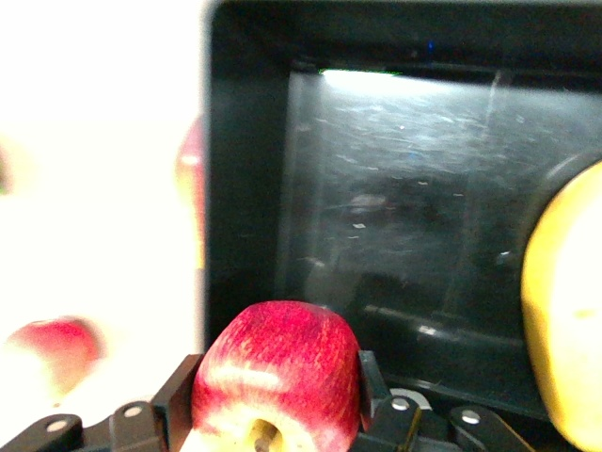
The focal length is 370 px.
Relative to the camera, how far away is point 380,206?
24.6 cm

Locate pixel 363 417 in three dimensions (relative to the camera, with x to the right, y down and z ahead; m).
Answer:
(0.022, 0.070, 0.135)

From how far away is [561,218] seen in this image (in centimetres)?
19.5

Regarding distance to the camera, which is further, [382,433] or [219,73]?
[219,73]

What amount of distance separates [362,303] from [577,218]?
14.1cm

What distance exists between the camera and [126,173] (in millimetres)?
301

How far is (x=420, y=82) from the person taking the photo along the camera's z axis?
217 millimetres

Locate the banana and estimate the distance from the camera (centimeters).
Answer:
(564, 330), 19.6 centimeters

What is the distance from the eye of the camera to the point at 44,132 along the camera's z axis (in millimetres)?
314

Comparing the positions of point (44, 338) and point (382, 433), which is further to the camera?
point (44, 338)

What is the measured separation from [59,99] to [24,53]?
1.77 inches

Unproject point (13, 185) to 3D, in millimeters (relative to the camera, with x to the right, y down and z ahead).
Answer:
(-275, -43, 342)

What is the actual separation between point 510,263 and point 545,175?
0.057 meters

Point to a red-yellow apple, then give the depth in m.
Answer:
(277,372), 0.122 m

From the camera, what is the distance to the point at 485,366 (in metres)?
0.255

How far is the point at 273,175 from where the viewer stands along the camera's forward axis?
233mm

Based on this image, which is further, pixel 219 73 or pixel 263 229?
pixel 263 229

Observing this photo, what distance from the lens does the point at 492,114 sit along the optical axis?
0.211 m

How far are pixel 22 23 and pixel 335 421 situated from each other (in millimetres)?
369

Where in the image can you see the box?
[395,188]
